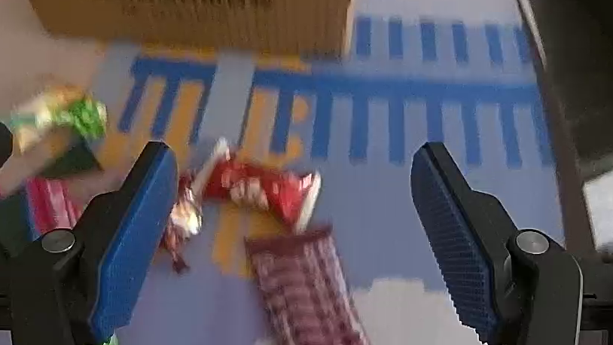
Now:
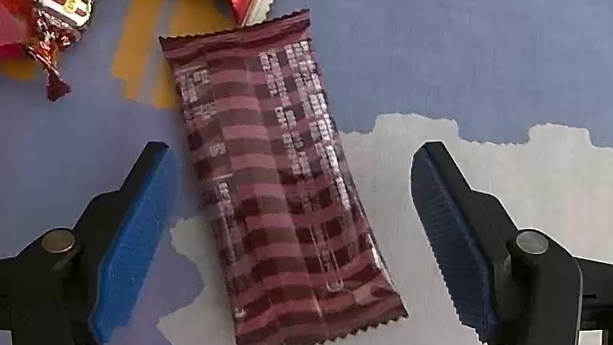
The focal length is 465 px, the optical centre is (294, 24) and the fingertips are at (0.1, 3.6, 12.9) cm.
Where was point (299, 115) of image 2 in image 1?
[327, 282]
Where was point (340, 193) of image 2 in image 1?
[351, 324]
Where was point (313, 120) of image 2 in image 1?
[335, 285]
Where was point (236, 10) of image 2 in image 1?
[289, 224]
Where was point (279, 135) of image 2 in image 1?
[315, 293]
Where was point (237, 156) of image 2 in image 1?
[292, 305]
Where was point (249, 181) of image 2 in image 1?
[299, 318]
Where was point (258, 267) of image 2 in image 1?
out of view
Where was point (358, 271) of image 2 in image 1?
out of view
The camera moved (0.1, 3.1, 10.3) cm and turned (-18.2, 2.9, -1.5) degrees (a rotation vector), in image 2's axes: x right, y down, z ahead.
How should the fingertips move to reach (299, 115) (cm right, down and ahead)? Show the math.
Same point in image 1: (327, 282)
Lens distortion: too large to triangulate
Depth: about 12.7 cm
Right of the camera = (x - centre x) * depth / focal length = (299 - 294) * 12.7 / 465 = 0.1 cm
Down from the camera = (y - centre y) * depth / focal length = (115 - 24) * 12.7 / 465 = 2.5 cm
Offset = (right, down, depth) - fingertips = (0.1, 2.5, 12.7) - (0.1, 3.6, 12.9) = (0.0, -1.1, -0.2) cm
Between the fingers? maybe
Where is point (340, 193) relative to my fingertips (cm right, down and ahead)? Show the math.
Same point in image 1: (351, 324)
Lens distortion: too large to triangulate
Depth: about 11.8 cm
Right of the camera: about 1.2 cm
Down from the camera: about 4.5 cm
Offset = (right, down, depth) - fingertips = (1.2, 4.5, 11.8) - (0.1, 3.6, 12.9) = (1.1, 0.9, -1.1) cm
Between the fingers? yes
